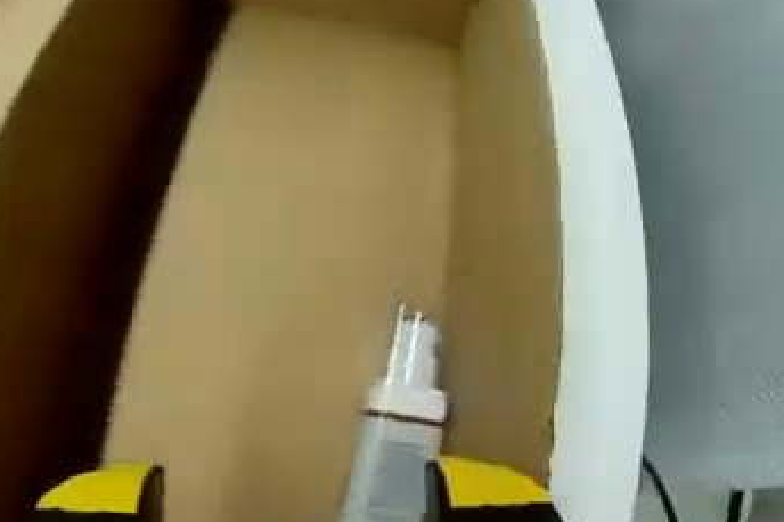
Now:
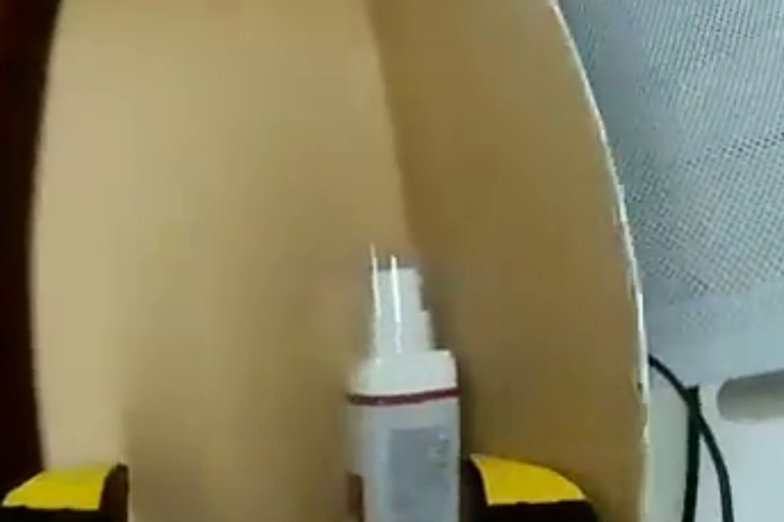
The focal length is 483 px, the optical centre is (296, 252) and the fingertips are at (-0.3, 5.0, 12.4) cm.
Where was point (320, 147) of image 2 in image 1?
[388, 219]
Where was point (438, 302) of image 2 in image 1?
[445, 352]
